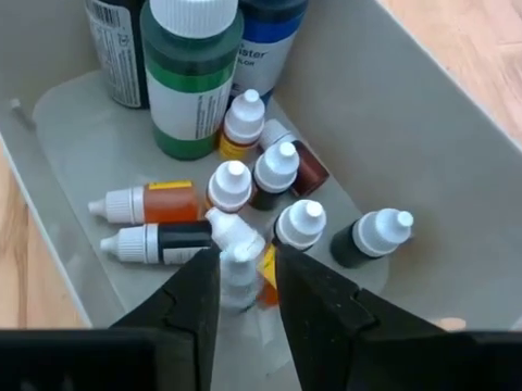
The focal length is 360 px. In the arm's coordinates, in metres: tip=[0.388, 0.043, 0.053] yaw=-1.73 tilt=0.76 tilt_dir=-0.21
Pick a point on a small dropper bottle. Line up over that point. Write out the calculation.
Small dropper bottle: at (239, 266)
Spot straight below the gripper: (241, 267)
Offset right in the image ≈ -0.001 m
Offset up in the image ≈ 0.001 m
Image right, in the arm's axes = (cos(yaw), sin(yaw)) = (cos(-1.73), sin(-1.73)) = (-0.159, -0.987)
Image up, in the arm's axes = (-sin(yaw), cos(yaw)) = (0.987, -0.159)
Move = offset right * image right + offset up * image up = -0.001 * (-0.159, -0.987) + 0.001 * (0.987, -0.159) = (0.001, 0.001) m
New position = tip + move = (0.388, 0.043) + (0.001, 0.001) = (0.389, 0.044) m
Length of the move = sqrt(0.001^2 + 0.001^2) = 0.001 m
Lined up already (within 0.02 m)? 0.001 < 0.02, so yes
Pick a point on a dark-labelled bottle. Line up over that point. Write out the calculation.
Dark-labelled bottle: at (158, 243)
Spot straight below the gripper: (241, 267)
Offset right in the image ≈ -0.032 m
Offset up in the image ≈ 0.013 m
Image right, in the arm's axes = (cos(yaw), sin(yaw)) = (cos(-1.73), sin(-1.73)) = (-0.159, -0.987)
Image up, in the arm's axes = (-sin(yaw), cos(yaw)) = (0.987, -0.159)
Move = offset right * image right + offset up * image up = -0.032 * (-0.159, -0.987) + 0.013 * (0.987, -0.159) = (0.018, 0.030) m
New position = tip + move = (0.388, 0.043) + (0.018, 0.030) = (0.406, 0.073) m
Length of the move = sqrt(0.018^2 + 0.030^2) = 0.035 m
Lined up already (within 0.02 m)? 0.035 >= 0.02, so no
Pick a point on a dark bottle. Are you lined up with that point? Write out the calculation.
Dark bottle: at (367, 236)
Spot straight below the gripper: (241, 267)
Offset right in the image ≈ 0.049 m
Offset up in the image ≈ 0.014 m
Image right, in the arm's axes = (cos(yaw), sin(yaw)) = (cos(-1.73), sin(-1.73)) = (-0.159, -0.987)
Image up, in the arm's axes = (-sin(yaw), cos(yaw)) = (0.987, -0.159)
Move = offset right * image right + offset up * image up = 0.049 * (-0.159, -0.987) + 0.014 * (0.987, -0.159) = (0.006, -0.051) m
New position = tip + move = (0.388, 0.043) + (0.006, -0.051) = (0.394, -0.008) m
Length of the move = sqrt(0.006^2 + (-0.051)^2) = 0.051 m
Lined up (within 0.02 m)? 0.051 >= 0.02, so no
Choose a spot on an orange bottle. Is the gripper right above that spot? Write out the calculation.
Orange bottle: at (149, 202)
Spot straight below the gripper: (241, 267)
Offset right in the image ≈ -0.037 m
Offset up in the image ≈ 0.030 m
Image right, in the arm's axes = (cos(yaw), sin(yaw)) = (cos(-1.73), sin(-1.73)) = (-0.159, -0.987)
Image up, in the arm's axes = (-sin(yaw), cos(yaw)) = (0.987, -0.159)
Move = offset right * image right + offset up * image up = -0.037 * (-0.159, -0.987) + 0.030 * (0.987, -0.159) = (0.035, 0.032) m
New position = tip + move = (0.388, 0.043) + (0.035, 0.032) = (0.423, 0.075) m
Length of the move = sqrt(0.035^2 + 0.032^2) = 0.047 m
Lined up (within 0.02 m)? 0.047 >= 0.02, so no
